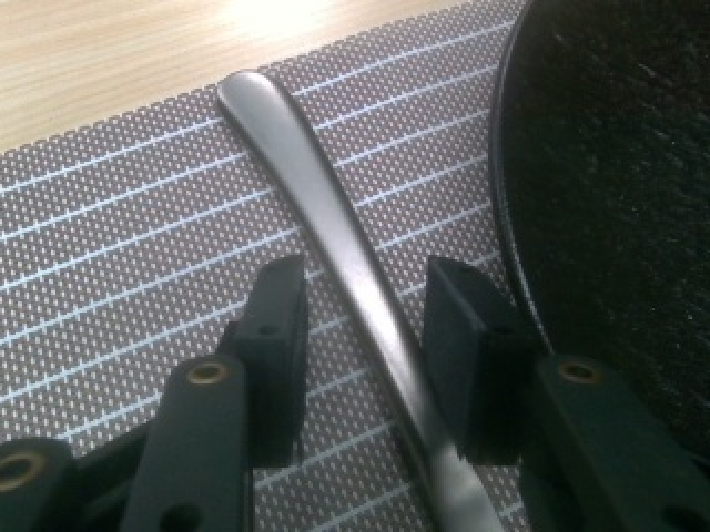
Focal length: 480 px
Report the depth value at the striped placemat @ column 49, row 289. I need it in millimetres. 108 millimetres
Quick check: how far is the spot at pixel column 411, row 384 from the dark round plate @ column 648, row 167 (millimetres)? 79 millimetres
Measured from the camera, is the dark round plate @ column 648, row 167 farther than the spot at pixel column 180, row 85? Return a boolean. False
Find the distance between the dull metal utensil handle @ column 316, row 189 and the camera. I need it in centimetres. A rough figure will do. 12 centimetres
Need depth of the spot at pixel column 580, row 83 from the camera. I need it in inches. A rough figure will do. 5 inches
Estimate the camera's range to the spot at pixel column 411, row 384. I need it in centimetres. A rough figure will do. 9 centimetres
